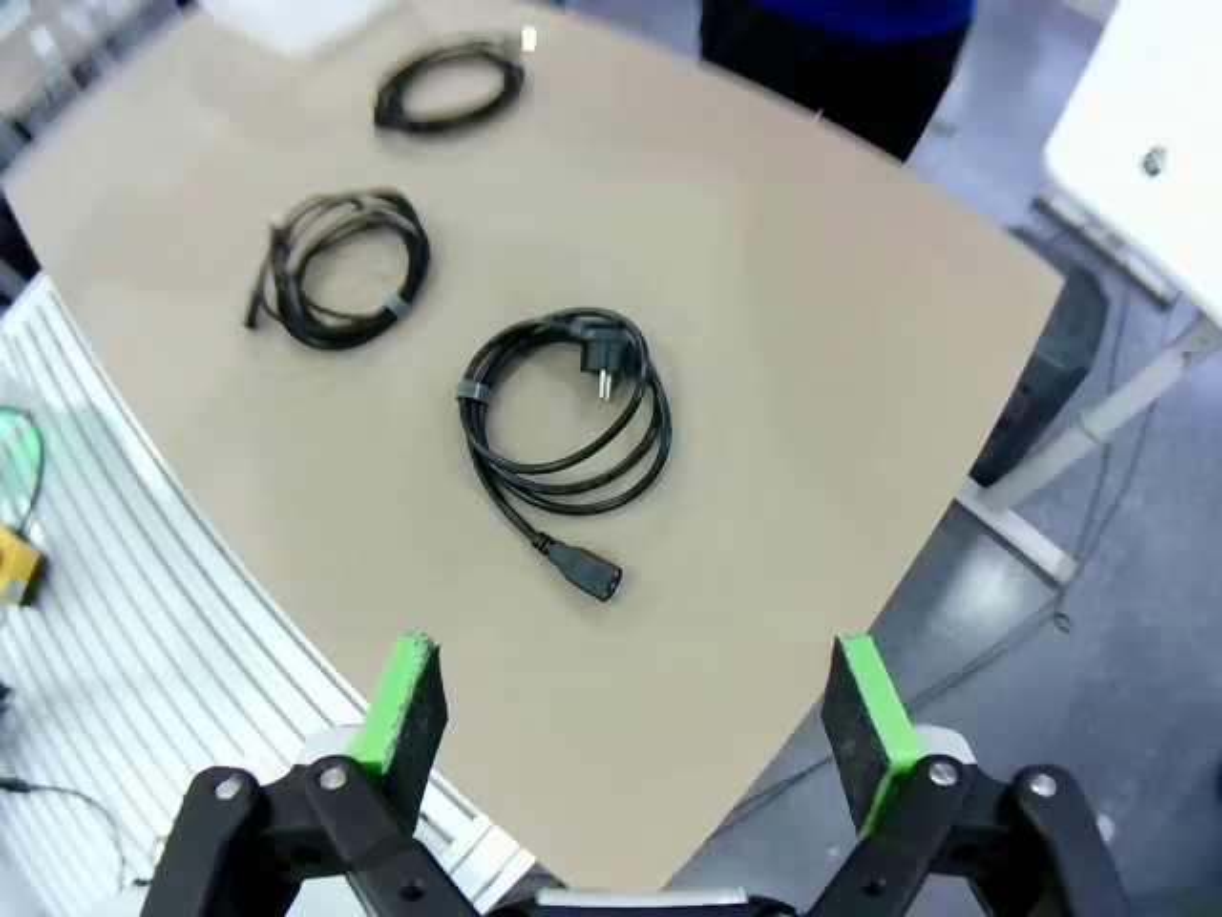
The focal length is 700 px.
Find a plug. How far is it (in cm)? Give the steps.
Location: (608, 352)
Opposite edges: (610, 325), (610, 400)
Size in the image = 400 − 325 = 75 px
True size ≈ 5.0 cm
Depth = focal length × true size / size in the image = 700 × 5.0 / 75 = 46.7 cm
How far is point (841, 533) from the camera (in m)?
0.428
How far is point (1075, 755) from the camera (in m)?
1.143
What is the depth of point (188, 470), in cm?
47.0
